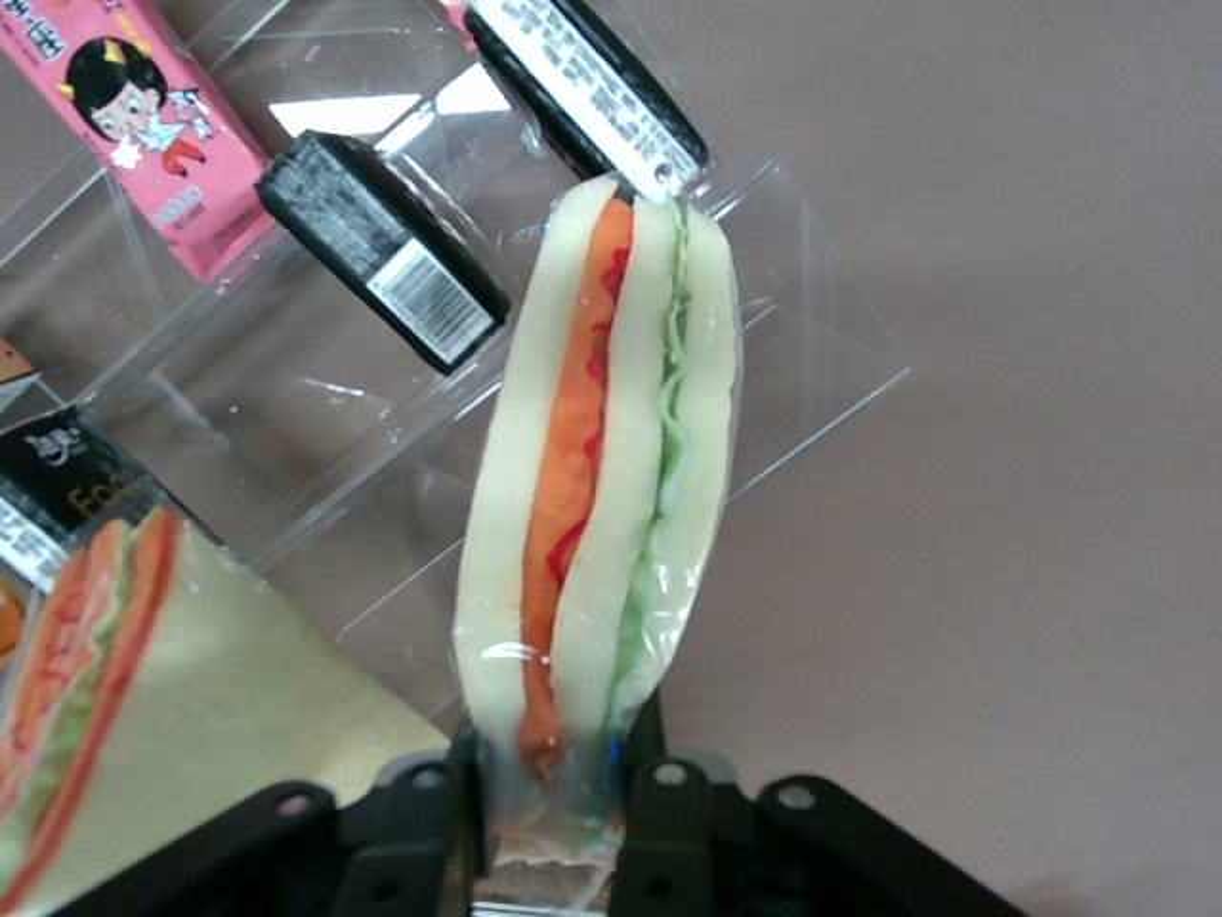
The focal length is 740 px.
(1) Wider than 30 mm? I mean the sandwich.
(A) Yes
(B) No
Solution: (A) Yes
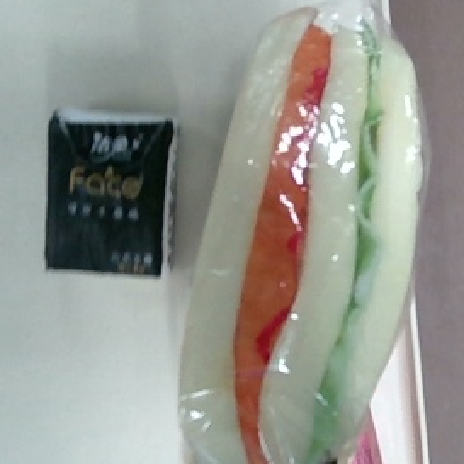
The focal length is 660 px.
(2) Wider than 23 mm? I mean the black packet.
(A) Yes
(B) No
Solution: (A) Yes
